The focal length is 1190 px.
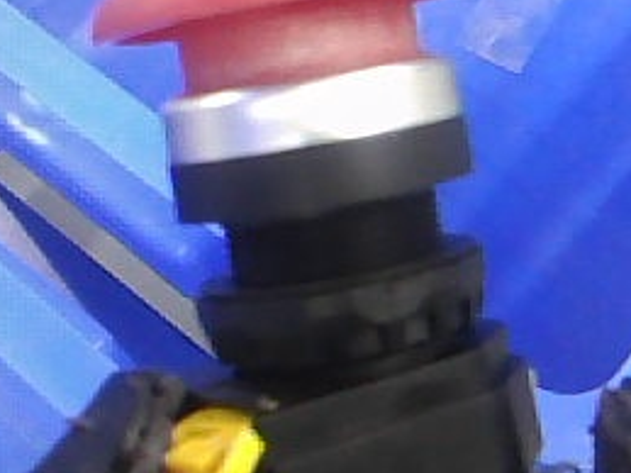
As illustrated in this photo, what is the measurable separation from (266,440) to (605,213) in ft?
1.20

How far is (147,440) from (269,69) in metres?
0.03

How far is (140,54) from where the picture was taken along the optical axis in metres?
0.48

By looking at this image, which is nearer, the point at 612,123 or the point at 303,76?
the point at 303,76

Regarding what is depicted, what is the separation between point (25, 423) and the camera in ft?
1.39

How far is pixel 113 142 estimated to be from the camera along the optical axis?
0.28 metres

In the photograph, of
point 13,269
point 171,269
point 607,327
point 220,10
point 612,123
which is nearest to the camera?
point 220,10

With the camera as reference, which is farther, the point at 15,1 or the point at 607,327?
the point at 15,1

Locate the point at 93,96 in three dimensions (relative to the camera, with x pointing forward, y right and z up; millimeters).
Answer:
(287, -53, 34)

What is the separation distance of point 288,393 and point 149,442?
0.01 m

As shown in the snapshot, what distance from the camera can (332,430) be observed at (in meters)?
0.11

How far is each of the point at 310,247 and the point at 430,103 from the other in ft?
0.06

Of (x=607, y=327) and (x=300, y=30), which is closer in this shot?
(x=300, y=30)

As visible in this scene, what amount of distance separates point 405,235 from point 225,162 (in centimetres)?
1.8

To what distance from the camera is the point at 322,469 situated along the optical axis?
10.6 cm

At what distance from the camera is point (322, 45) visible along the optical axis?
0.11 m

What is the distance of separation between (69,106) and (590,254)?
22.9 cm

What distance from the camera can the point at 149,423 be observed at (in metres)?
0.10

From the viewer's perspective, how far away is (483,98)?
0.47m

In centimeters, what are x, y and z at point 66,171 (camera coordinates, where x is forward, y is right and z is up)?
(30.2, -6.2, 1.6)

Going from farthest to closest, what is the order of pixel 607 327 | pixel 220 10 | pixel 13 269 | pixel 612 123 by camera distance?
pixel 612 123
pixel 607 327
pixel 13 269
pixel 220 10

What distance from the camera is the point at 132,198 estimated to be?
29.0 cm

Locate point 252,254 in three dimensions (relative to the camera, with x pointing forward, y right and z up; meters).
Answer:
(0.113, -0.006, -0.002)
